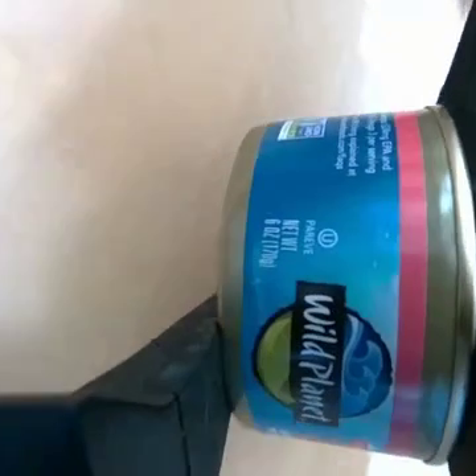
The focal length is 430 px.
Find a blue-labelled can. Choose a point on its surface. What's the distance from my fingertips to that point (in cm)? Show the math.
Where the fingertips would meet: pixel (314, 312), depth ≈ 10.9 cm
Blue-labelled can: pixel (348, 286), depth ≈ 7.4 cm
Forward = object depth - fingertip depth = 7.4 - 10.9 = -3.5 cm
Right of the fingertips ≈ 0.2 cm
Down from the fingertips ≈ -1.0 cm
Straight-line distance = √(forward² + right² + down²) = √((-3.5)² + 0.2² + (-1.0)²) = 3.6 cm
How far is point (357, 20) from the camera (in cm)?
23.6
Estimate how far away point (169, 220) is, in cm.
13.2
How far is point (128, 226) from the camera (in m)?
0.121
